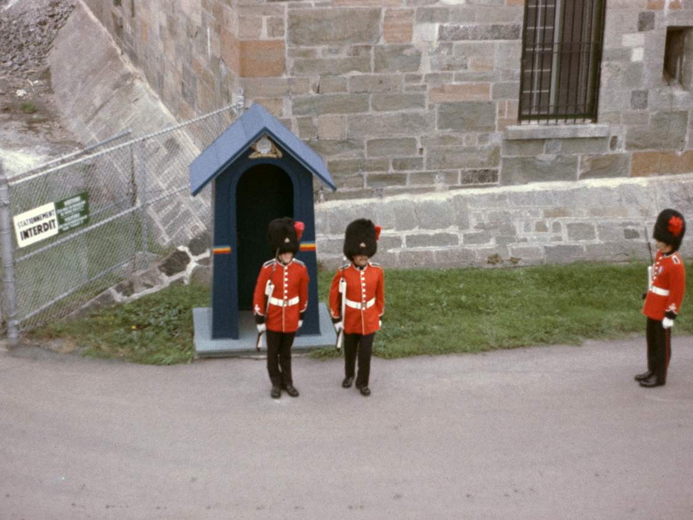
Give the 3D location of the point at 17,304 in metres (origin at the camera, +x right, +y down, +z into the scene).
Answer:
(-3.24, 0.44, 8.40)

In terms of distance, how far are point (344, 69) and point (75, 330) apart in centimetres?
414

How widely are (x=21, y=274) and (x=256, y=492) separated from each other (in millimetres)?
4499

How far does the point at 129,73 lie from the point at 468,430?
38.0 ft

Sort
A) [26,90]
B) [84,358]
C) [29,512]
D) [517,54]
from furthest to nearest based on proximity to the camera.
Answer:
[26,90]
[517,54]
[84,358]
[29,512]

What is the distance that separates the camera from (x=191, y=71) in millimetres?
12098

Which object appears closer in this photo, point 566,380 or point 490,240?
point 566,380

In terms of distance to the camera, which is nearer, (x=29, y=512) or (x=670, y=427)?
(x=29, y=512)

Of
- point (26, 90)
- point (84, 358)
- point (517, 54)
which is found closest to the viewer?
point (84, 358)

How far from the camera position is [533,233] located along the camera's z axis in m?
10.4

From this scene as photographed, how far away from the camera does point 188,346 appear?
26.5 feet

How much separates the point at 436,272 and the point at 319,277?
138 centimetres

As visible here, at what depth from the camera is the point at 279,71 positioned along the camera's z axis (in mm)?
9631

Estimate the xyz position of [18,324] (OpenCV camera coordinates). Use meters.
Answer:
(-3.17, 0.62, 8.25)

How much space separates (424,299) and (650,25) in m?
4.53

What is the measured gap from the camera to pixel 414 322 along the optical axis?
8626mm

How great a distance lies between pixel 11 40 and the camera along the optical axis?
810 inches

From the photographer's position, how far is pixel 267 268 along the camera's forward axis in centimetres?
715

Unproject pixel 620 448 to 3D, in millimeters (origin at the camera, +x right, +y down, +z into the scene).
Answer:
(2049, 1410, 6390)

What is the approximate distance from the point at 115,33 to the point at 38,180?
23.7ft

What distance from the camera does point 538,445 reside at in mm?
6432

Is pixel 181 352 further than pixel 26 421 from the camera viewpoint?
Yes

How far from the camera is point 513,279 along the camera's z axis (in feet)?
32.2
